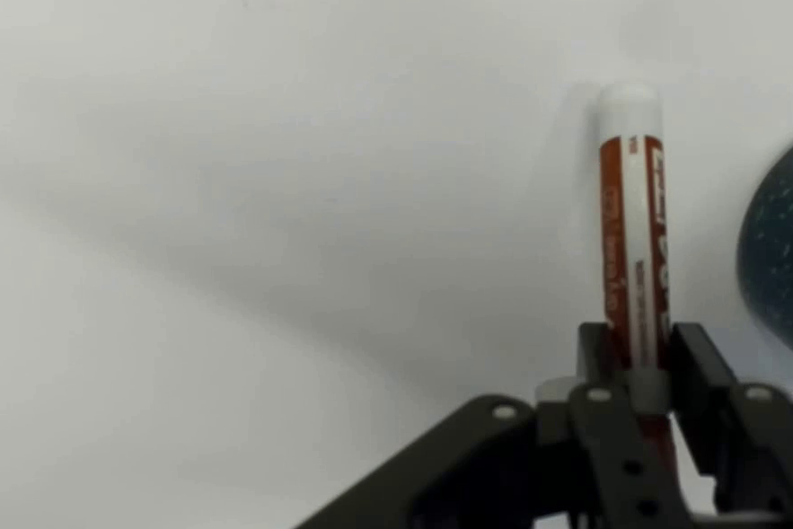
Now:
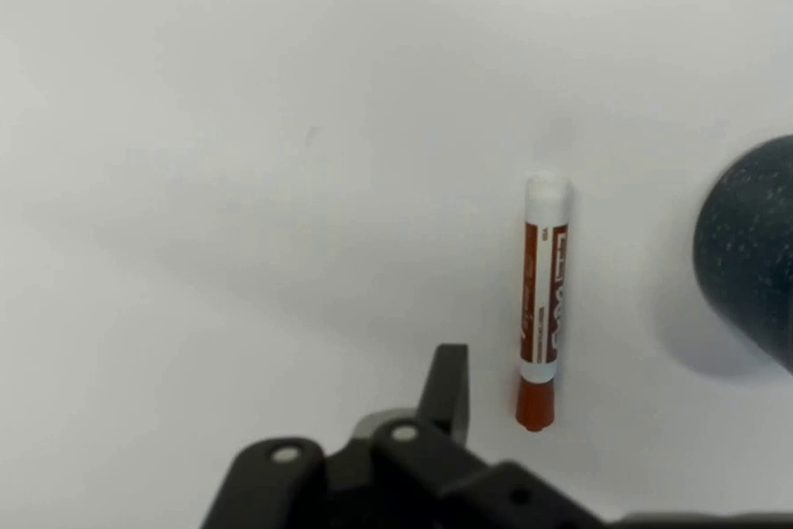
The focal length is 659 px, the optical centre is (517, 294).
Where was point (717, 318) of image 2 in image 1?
[748, 320]
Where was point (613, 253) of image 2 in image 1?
hidden
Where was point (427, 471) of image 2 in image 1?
on the gripper
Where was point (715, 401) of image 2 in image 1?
hidden
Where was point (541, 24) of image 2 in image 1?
out of view
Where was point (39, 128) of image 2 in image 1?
out of view
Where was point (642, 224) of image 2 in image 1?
[688, 189]
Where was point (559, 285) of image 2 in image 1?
moved
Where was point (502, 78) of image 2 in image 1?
out of view
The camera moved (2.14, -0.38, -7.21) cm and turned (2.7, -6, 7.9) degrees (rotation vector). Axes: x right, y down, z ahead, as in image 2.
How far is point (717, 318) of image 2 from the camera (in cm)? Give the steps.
Same point in image 1: (748, 320)
Lens distortion: small
Corrected for the turn = (748, 320) rotated by (-2.7, 6, -7.9) degrees = (833, 315)
Disparity in x = 833 - 717 = 116 px
Pixels from centre = 833 - 517 = 316 px
Depth = (focal length · move right - pixels from centre · move ahead) / disparity = (659 · 2.14 - 316 · (-7.21)) / 116 = (1410.26 - (-2278.36)) / 116 = 3688.62 / 116 = 31.8 cm
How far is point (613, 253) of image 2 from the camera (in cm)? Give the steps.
Same point in image 1: hidden, so can't triangulate
Depth ≈ 29.6 cm
